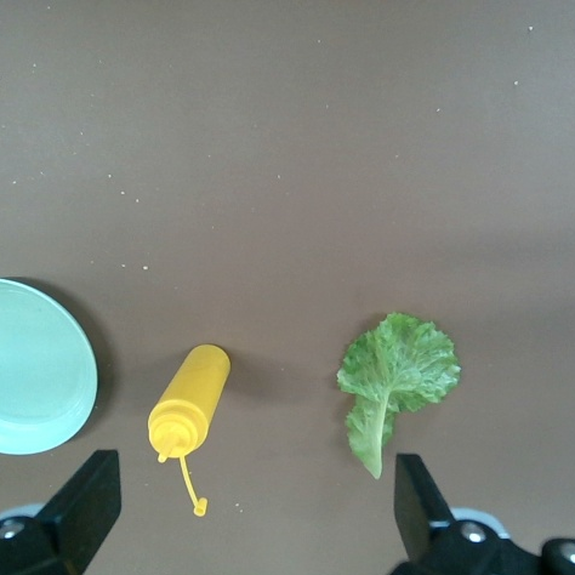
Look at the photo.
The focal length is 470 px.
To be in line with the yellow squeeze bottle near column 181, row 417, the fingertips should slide 0.072 m to the left.
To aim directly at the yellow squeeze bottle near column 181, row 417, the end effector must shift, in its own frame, down.
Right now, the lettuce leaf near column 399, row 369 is 0.337 m from the gripper tips.
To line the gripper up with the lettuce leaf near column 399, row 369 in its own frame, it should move 0.122 m to the right and 0.054 m down.
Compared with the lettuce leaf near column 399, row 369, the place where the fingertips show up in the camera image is lower.
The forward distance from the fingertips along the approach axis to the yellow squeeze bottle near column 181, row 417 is 0.187 m.
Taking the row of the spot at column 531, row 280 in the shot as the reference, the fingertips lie below it.
